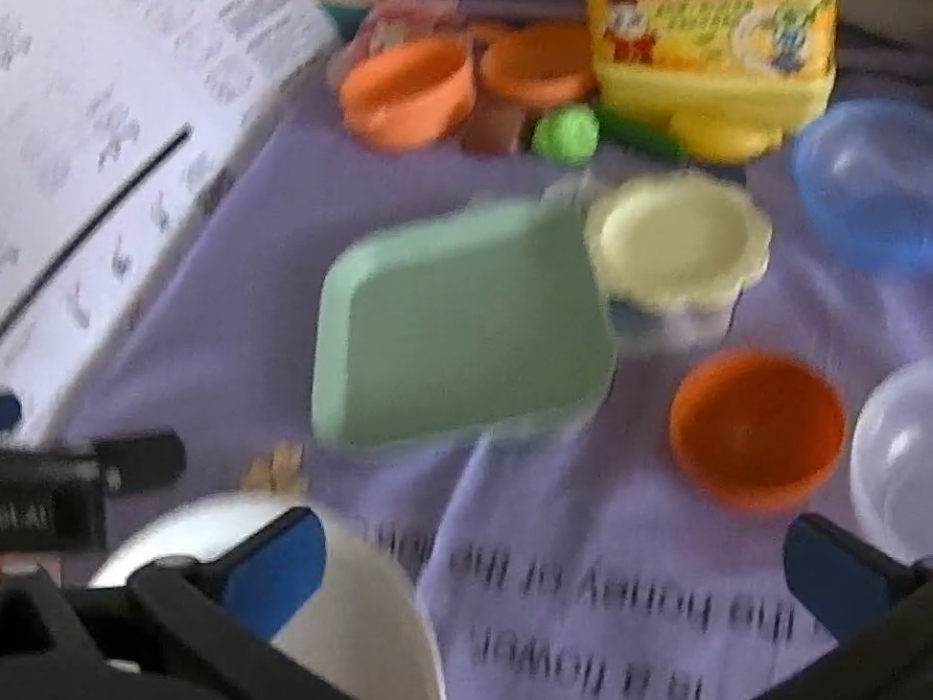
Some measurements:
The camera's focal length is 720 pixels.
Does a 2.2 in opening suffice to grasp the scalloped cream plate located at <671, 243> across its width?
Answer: Nope
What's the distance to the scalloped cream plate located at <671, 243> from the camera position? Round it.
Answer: 36 cm
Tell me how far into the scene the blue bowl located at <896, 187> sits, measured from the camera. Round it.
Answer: 37 cm
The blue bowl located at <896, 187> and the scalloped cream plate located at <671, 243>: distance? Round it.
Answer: 14 cm
